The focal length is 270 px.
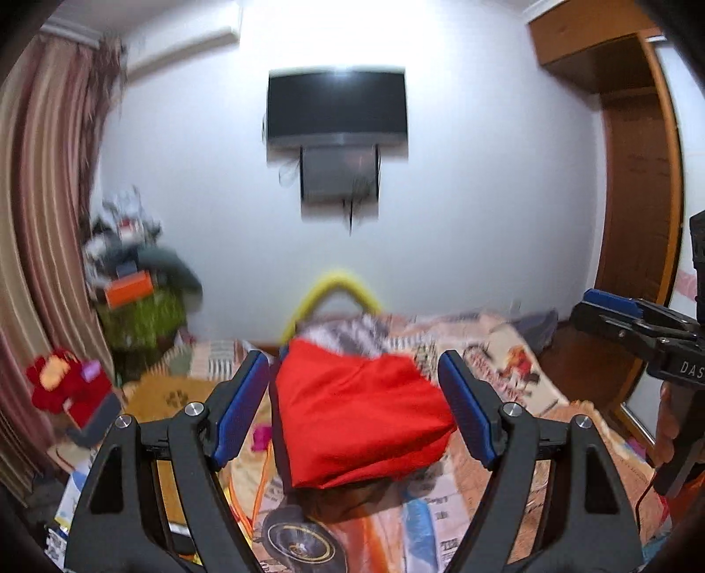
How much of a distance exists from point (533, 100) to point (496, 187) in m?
0.766

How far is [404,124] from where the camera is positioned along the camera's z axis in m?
1.204

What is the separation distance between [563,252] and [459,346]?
1532mm

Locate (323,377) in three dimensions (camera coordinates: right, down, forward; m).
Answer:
(-0.045, 0.144, 0.397)

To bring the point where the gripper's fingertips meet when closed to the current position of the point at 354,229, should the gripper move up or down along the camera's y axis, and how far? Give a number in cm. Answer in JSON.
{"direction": "up", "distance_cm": 32.9}

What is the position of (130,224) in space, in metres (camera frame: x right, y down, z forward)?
(-1.282, -0.346, 1.138)

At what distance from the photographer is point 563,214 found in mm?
1466

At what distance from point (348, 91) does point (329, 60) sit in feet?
0.890

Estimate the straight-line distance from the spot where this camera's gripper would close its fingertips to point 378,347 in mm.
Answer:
674

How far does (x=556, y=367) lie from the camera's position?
133.6 cm

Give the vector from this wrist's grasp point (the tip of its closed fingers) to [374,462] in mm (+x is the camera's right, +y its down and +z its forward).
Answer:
(28, 192, 160)

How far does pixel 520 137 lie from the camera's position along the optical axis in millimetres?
1286

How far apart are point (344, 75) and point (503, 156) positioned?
3.389ft

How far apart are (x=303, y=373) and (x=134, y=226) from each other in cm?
146.0

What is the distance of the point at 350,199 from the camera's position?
1.332 m

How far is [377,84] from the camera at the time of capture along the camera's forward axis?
111.4cm

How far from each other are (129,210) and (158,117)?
0.609m

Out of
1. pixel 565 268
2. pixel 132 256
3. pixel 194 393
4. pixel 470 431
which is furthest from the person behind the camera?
pixel 565 268

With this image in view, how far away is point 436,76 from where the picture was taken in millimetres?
1155

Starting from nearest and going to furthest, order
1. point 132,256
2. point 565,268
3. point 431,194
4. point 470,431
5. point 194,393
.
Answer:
1. point 470,431
2. point 194,393
3. point 132,256
4. point 431,194
5. point 565,268

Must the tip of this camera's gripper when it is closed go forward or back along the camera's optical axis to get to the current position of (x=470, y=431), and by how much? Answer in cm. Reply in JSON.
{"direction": "back", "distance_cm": 4.6}

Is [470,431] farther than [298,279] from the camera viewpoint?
No

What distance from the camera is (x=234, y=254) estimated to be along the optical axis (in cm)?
144.6

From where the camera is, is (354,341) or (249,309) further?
(249,309)

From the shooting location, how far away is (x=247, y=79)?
3.613 feet

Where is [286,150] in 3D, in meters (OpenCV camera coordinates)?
(-0.351, -0.706, 1.277)

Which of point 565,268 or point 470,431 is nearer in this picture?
point 470,431
